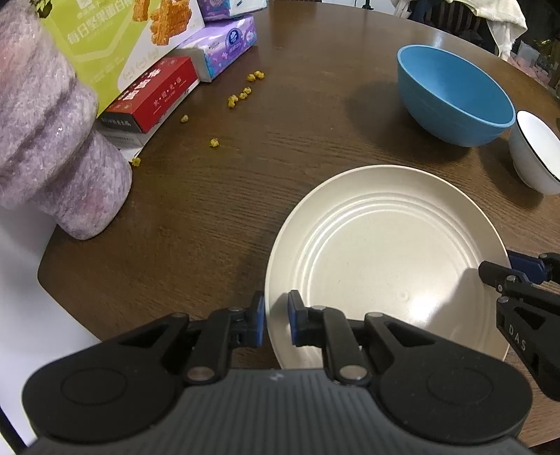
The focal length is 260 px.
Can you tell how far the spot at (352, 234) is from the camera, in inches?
7.6 inches.
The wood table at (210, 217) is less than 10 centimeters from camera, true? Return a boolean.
False
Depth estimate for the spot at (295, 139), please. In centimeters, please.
26.3 centimeters.
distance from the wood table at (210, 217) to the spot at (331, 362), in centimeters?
19.1 centimeters.
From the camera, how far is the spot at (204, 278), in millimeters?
210 millimeters.
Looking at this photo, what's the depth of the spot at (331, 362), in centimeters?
6.5 centimeters.
